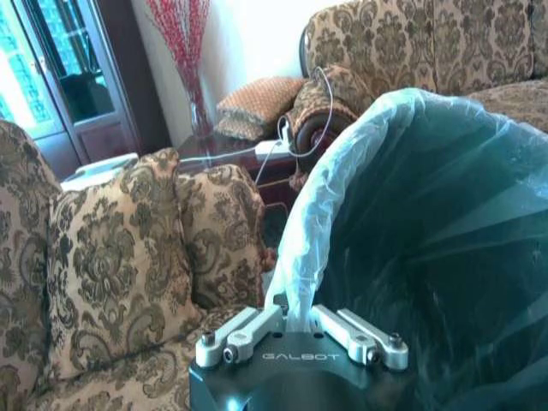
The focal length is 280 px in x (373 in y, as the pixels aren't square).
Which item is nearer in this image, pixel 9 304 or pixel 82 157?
pixel 9 304

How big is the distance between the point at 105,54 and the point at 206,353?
6.220 ft

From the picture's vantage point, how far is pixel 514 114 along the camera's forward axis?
1.212 m

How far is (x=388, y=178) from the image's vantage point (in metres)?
0.246

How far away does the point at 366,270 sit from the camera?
27.6cm

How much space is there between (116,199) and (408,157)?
749 mm

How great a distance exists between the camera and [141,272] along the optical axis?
694mm

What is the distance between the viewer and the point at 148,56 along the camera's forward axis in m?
2.021

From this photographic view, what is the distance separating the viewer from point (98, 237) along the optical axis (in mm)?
717

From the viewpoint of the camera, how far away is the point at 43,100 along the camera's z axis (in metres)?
1.708

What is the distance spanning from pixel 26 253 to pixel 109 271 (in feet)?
0.949

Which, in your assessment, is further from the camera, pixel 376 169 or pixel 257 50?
pixel 257 50

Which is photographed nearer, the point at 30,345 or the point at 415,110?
the point at 415,110

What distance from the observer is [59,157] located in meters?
1.842

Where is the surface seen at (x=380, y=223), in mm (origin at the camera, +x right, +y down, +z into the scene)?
(99, 12, 268)

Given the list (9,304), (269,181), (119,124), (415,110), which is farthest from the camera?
(119,124)

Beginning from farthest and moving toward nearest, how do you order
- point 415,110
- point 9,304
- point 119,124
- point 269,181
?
point 119,124 → point 269,181 → point 9,304 → point 415,110

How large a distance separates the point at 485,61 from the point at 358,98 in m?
0.880

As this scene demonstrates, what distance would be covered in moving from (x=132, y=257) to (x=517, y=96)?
5.761 ft

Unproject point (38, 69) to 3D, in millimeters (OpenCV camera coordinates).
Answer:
(-1422, -610, 1626)

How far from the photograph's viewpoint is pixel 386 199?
25.8 cm

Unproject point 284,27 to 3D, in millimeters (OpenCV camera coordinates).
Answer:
(40, -921, 1892)

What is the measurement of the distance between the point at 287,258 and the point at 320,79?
127.6cm
